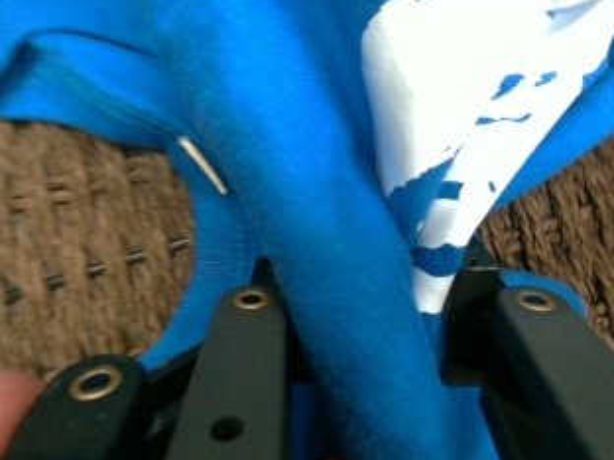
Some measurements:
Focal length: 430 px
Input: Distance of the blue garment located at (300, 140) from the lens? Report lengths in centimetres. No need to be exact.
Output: Somewhere near 7cm.
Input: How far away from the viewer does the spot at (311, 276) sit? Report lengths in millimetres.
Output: I'd say 71mm.
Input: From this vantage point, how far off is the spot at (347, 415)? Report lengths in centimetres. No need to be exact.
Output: About 7cm.
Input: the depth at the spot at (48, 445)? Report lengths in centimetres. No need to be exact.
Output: The depth is 5cm.
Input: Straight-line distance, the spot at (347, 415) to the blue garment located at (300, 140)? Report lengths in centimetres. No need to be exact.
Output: Close to 5cm.
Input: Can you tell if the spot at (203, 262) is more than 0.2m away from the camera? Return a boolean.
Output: false
